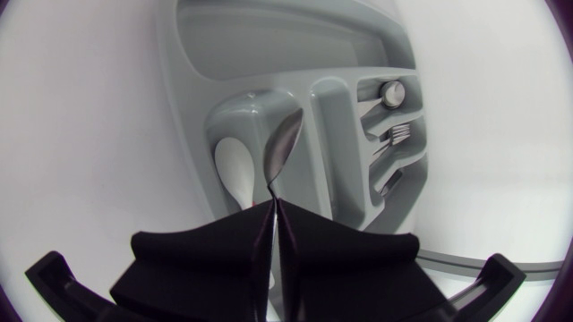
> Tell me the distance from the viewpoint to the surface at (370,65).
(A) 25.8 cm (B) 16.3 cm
A
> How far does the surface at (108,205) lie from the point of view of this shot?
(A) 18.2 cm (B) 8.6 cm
B
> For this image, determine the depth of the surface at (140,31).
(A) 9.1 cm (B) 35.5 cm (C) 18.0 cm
A
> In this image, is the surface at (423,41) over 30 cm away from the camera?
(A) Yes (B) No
A
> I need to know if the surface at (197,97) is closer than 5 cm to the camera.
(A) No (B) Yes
A
